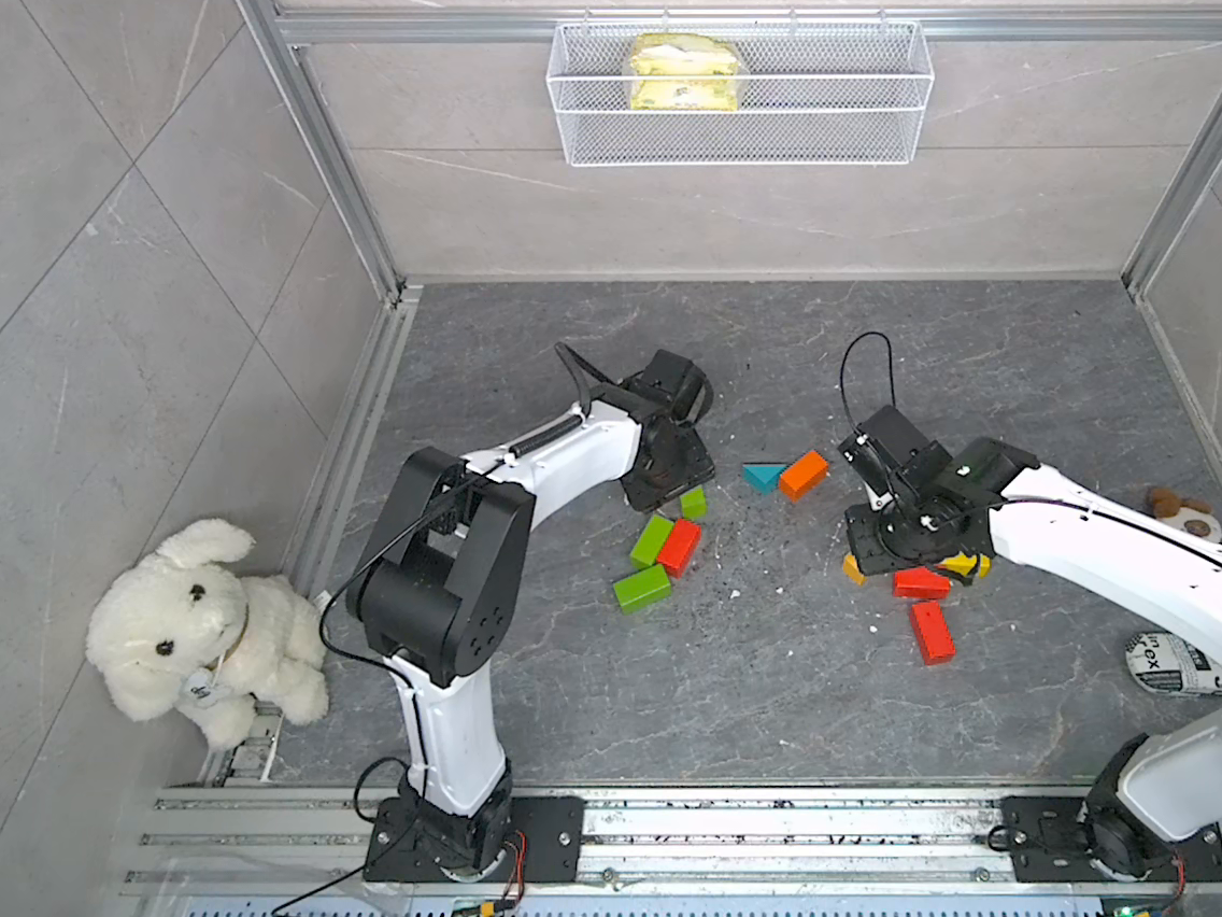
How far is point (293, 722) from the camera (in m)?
0.82
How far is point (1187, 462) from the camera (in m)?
1.03
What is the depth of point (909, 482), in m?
0.65
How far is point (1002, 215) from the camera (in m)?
1.17
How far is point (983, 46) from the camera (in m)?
0.98
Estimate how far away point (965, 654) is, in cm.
87.1
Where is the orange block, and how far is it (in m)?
(806, 474), 0.981 m
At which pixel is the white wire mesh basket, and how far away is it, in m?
(805, 101), 0.901 m
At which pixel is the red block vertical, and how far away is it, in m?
(934, 637), 0.869 m
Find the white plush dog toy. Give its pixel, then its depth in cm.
(182, 631), 71.2 cm
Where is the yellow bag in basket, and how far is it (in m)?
(671, 72), 0.892 m
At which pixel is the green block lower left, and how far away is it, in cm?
(634, 592), 88.7 cm
